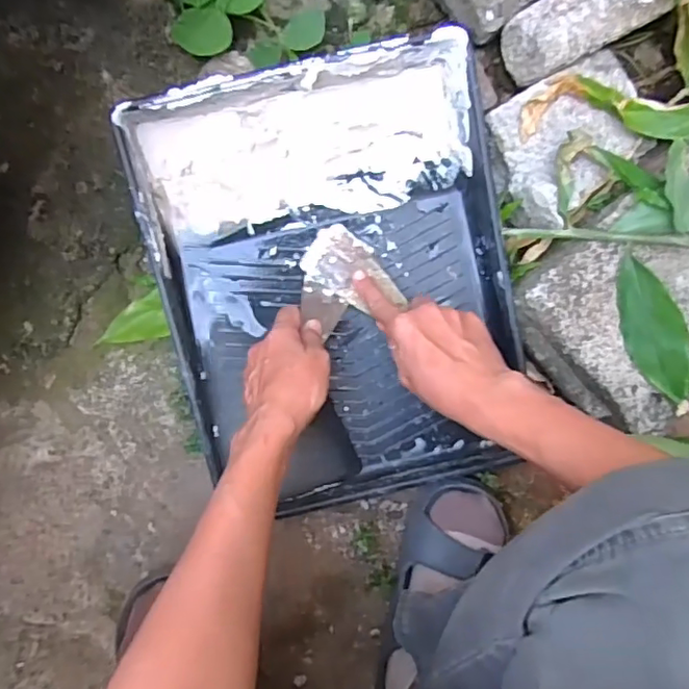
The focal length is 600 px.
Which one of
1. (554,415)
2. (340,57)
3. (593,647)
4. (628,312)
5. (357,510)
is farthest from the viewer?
(357,510)

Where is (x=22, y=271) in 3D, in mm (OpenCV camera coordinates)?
(-272, -62, 500)

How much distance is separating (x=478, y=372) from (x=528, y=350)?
144 millimetres

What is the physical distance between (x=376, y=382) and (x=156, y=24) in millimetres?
367

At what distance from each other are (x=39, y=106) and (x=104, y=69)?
0.211 feet

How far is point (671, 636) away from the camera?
20.2 cm

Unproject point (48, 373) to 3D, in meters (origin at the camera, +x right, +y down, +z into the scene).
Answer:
(-0.259, 0.025, 0.519)

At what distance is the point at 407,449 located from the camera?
1.770 ft

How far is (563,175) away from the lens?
0.518m

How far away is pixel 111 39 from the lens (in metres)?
0.511

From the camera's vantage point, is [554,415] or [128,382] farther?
[128,382]

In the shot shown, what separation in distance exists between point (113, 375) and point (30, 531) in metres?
0.153

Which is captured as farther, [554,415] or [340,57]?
[340,57]

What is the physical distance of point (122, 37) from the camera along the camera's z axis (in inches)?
20.15

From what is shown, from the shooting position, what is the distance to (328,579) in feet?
1.856

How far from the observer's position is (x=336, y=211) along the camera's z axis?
1.683 ft

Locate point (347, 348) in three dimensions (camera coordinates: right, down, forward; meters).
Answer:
(0.002, 0.003, 0.531)

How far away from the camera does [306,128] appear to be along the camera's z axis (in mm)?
507

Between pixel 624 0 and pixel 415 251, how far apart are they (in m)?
0.284

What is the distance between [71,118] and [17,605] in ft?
1.396

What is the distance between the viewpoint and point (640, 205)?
0.496 meters

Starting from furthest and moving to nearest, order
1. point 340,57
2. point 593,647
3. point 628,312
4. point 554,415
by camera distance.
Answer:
point 628,312 → point 340,57 → point 554,415 → point 593,647

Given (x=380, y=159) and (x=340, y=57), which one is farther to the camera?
(x=380, y=159)
